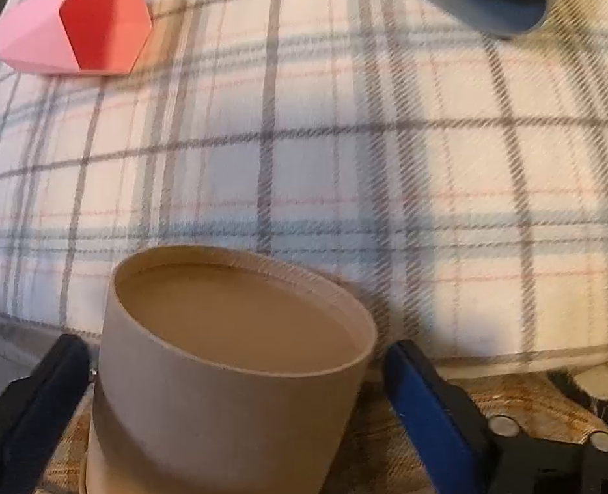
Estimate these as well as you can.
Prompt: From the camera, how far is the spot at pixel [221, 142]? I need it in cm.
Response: ~17.3 centimeters

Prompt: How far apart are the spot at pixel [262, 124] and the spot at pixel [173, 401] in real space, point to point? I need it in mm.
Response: ~128 millimeters

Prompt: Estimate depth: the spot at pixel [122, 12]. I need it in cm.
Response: ~17.5 centimeters

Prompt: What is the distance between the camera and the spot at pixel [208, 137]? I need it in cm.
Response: ~17.5 centimeters

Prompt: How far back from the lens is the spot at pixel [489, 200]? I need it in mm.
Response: ~144 millimeters

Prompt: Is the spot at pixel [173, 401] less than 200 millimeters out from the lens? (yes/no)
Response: yes

